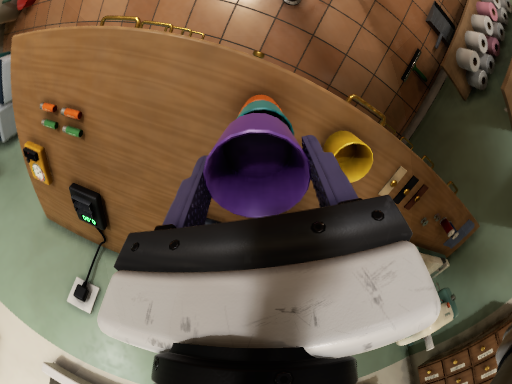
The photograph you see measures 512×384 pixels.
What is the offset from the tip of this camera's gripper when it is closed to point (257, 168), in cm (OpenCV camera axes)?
(0.0, 0.7, 2.1)

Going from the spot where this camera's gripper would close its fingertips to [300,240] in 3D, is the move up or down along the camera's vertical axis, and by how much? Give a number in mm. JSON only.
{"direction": "down", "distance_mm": 42}

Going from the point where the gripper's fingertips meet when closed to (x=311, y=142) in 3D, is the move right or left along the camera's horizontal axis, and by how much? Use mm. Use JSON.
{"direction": "right", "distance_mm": 36}

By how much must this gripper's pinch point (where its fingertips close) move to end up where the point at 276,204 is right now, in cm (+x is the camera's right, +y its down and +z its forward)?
(1.5, 3.7, 0.0)

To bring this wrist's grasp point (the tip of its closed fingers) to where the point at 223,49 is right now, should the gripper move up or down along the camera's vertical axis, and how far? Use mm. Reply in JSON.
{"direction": "up", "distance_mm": 140}

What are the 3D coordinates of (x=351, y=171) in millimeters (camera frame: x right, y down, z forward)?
(140, -30, 267)

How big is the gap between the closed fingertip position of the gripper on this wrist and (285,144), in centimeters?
2.6

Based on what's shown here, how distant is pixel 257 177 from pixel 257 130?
2.96 inches

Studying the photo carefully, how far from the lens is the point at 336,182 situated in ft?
0.299

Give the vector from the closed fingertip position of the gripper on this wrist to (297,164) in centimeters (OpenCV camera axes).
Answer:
(3.0, 0.7, -0.5)

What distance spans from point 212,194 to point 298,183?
0.061m

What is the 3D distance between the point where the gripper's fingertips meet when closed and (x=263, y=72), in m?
0.131

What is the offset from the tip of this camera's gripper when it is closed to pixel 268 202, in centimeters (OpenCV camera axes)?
(0.9, 3.6, 0.5)

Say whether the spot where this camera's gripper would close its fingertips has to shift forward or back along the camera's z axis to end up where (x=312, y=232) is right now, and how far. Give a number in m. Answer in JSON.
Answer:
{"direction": "back", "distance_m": 0.092}

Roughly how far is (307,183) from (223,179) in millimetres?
65

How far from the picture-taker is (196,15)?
66.3cm

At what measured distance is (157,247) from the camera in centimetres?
6.7

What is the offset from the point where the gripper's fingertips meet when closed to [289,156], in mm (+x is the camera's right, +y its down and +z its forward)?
(27, -2, 13)

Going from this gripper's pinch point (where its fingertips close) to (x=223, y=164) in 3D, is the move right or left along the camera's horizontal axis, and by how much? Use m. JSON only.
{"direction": "left", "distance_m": 0.027}

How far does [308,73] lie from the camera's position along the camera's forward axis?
0.864m
